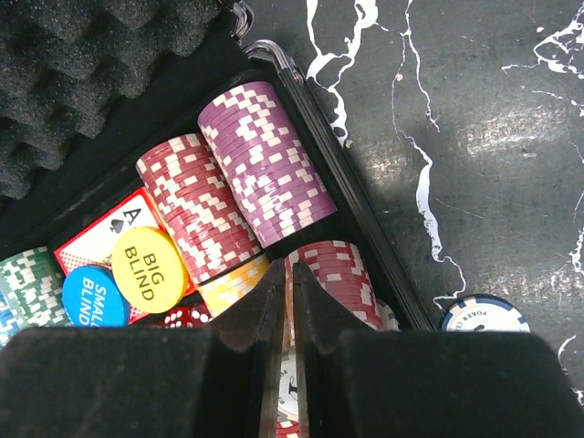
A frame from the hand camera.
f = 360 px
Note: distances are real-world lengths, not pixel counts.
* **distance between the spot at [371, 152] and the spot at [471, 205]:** 2 inches.
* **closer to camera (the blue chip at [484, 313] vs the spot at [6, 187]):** The blue chip at [484, 313].
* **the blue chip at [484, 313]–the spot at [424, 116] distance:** 4 inches.
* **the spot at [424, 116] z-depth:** 7 inches.
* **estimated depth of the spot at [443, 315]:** 7 inches.
